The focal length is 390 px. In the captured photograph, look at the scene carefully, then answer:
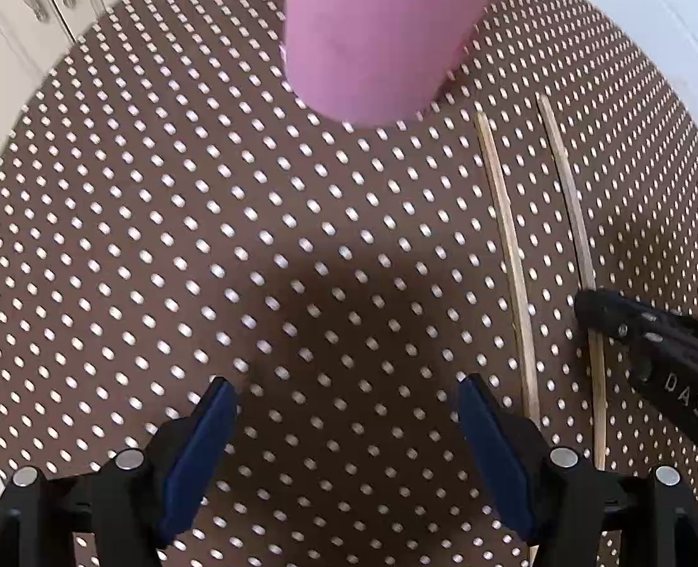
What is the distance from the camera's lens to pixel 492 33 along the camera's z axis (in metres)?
0.188

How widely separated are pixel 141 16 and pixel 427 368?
0.234 meters

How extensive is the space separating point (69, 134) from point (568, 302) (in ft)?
0.816

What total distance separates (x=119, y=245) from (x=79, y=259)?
0.78 inches

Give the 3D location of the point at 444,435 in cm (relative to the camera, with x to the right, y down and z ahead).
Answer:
(3.7, 5.9, 14.0)

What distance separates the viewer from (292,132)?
15.6 cm

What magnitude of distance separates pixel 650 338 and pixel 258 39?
21.7 centimetres

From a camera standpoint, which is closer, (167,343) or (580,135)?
(167,343)

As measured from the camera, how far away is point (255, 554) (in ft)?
0.396

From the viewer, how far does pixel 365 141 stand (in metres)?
0.159

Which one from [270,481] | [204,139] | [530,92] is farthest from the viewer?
[530,92]

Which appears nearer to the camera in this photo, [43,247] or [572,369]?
[43,247]

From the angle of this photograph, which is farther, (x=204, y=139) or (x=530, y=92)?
(x=530, y=92)

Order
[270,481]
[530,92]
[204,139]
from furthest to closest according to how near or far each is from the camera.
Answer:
[530,92], [204,139], [270,481]

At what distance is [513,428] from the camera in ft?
0.280

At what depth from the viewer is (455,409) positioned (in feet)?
0.469

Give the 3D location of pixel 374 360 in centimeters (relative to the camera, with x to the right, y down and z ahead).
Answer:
(0.9, 2.8, 14.2)

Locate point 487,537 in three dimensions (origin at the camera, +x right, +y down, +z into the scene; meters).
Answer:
(0.060, 0.109, 0.134)

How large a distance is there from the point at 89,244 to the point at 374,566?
17.4 cm

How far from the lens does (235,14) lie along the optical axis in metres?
0.164

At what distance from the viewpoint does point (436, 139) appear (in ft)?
0.539

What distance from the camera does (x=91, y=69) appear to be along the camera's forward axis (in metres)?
0.148

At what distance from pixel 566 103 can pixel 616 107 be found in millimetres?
49
